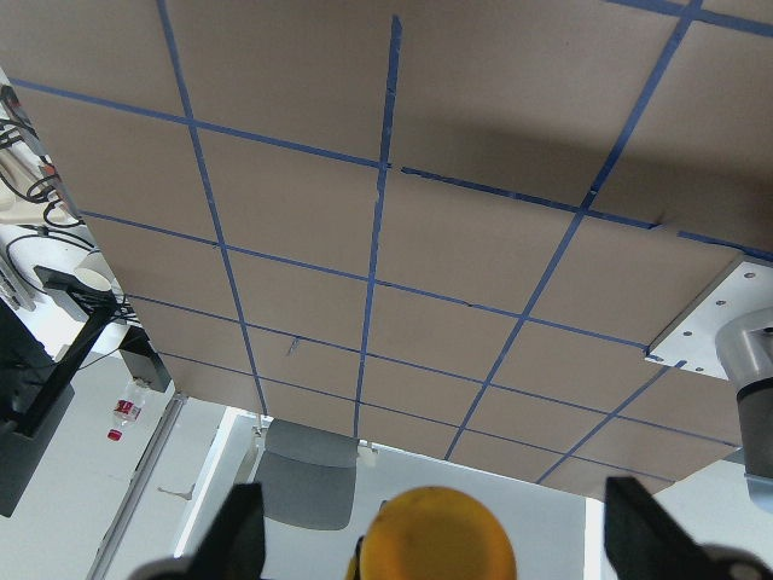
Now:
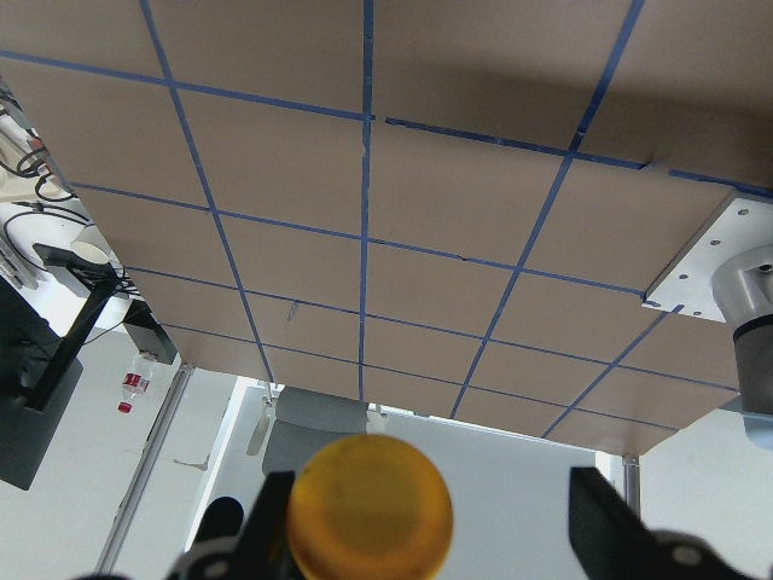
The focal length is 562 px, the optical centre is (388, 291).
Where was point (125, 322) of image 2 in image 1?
[121, 348]
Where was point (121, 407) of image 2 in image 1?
[111, 435]
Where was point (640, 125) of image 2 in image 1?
[652, 187]
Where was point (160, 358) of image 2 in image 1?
[153, 386]
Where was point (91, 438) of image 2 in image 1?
[74, 461]
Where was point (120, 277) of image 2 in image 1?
[120, 303]
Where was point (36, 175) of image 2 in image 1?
[46, 201]
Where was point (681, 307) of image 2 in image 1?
[684, 363]
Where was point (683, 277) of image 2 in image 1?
[687, 334]
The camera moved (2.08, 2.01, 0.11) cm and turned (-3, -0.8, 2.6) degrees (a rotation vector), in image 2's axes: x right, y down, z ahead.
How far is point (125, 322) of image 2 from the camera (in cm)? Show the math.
In image 1: (121, 348)
Lens distortion: small
With the camera's turn undone = (121, 348) rotated by (3, 0.8, -2.6) degrees = (134, 330)
Disparity in x = 134 − 125 = 9 px, too small to triangulate
Estimated depth ≈ 136.6 cm
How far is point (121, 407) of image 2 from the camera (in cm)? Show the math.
In image 1: (111, 435)
Lens distortion: small
With the camera's turn undone = (111, 435) rotated by (3, 0.8, -2.6) degrees = (130, 415)
Disparity in x = 130 − 121 = 9 px, too small to triangulate
Estimated depth ≈ 146.9 cm
